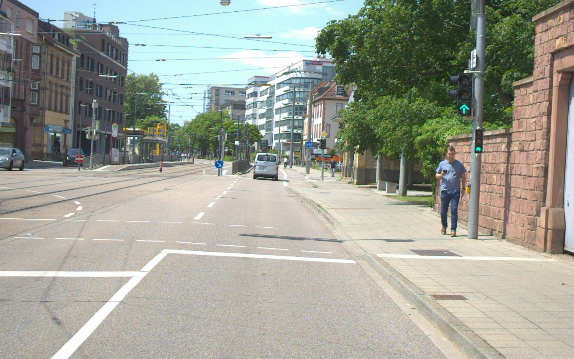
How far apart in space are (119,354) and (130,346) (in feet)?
0.67

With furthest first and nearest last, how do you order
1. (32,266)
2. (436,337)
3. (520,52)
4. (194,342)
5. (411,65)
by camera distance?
(411,65) > (520,52) > (32,266) > (436,337) > (194,342)

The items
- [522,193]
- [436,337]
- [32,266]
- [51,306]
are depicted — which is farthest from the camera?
[522,193]

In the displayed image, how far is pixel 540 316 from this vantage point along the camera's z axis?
9.03m

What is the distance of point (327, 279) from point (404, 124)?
33002mm

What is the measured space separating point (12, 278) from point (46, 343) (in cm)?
395

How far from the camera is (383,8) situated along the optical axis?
30167mm

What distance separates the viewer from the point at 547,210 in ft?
55.5

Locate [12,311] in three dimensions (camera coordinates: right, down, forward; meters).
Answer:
(-2.48, 1.23, 9.31)

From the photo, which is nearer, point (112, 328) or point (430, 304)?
point (112, 328)

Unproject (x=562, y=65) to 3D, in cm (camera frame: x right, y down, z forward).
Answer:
(448, -178, 1653)

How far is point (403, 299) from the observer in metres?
11.1

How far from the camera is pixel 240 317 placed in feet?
30.7

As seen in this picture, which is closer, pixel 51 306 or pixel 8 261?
pixel 51 306

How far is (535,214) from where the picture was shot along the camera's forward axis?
1756 centimetres

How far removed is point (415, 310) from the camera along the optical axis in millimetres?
10254

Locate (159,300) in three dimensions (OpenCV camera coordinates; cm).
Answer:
(-125, 123, 1020)

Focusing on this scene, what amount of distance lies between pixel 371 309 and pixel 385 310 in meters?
0.17

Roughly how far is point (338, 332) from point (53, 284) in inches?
150

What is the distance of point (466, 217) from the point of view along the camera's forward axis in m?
20.4

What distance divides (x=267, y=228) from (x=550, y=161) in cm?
623

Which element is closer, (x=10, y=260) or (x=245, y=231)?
(x=10, y=260)

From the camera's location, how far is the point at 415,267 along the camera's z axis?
44.1 feet
